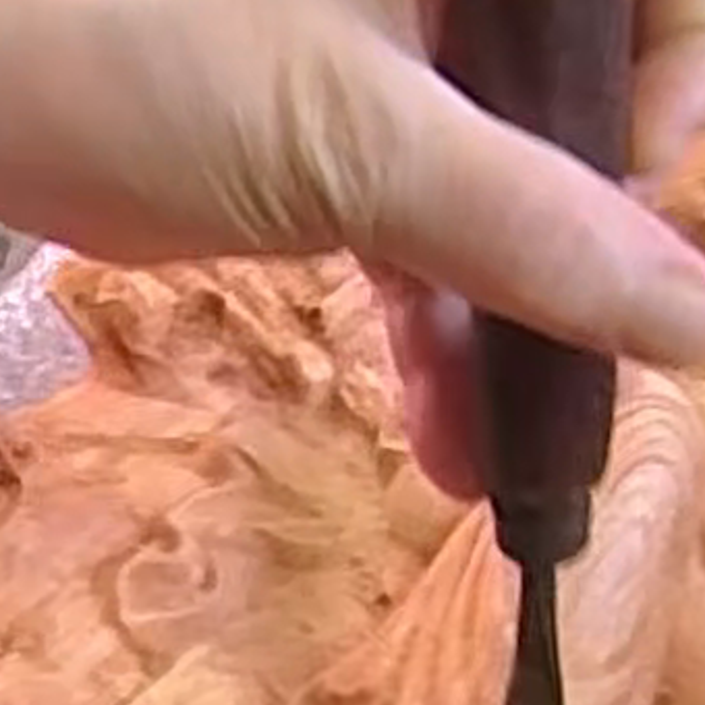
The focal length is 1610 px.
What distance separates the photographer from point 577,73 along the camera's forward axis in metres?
0.22

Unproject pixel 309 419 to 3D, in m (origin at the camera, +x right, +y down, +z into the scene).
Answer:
(-0.011, 0.017, 0.415)

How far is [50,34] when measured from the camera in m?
0.22

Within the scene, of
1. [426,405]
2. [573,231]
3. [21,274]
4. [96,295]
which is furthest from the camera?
[21,274]

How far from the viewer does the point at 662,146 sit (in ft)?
0.77

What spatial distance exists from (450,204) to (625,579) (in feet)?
0.44

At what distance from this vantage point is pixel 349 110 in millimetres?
215

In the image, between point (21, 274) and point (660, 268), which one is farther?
point (21, 274)

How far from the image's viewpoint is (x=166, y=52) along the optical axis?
21.7cm

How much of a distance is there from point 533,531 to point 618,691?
8.1cm

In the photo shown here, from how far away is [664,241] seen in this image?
0.719 ft

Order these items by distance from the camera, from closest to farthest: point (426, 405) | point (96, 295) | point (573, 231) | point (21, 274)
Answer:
1. point (573, 231)
2. point (426, 405)
3. point (96, 295)
4. point (21, 274)

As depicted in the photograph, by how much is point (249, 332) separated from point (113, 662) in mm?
109

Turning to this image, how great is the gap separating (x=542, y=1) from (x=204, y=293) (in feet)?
0.72

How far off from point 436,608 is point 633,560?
0.04 m

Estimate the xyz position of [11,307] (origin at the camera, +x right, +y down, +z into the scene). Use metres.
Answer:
(-0.129, -0.017, 0.612)

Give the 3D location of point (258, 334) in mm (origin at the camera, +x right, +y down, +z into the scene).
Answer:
(-24, -5, 419)

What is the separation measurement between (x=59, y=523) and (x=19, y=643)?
0.100 feet

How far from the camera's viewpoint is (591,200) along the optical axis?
21.6 centimetres

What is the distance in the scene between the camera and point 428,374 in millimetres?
266

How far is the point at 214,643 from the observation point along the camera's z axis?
13.66 inches

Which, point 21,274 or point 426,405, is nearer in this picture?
point 426,405

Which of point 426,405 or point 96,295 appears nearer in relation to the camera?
point 426,405
